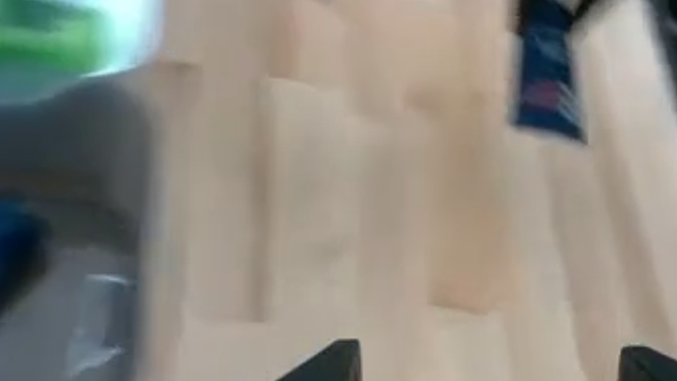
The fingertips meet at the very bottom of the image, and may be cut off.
<question>With respect to the gripper, is the tube near <549, 67> located on the left or on the right?</question>
<answer>right</answer>
<question>How far must the end effector move forward until its tips are level with the tube near <549, 67>? I need it in cm. Number only.</question>
<answer>27.6</answer>
<question>In the image seen by the wrist camera, must the arm shift upward or downward to aim at the tube near <549, 67>?</question>
<answer>up</answer>
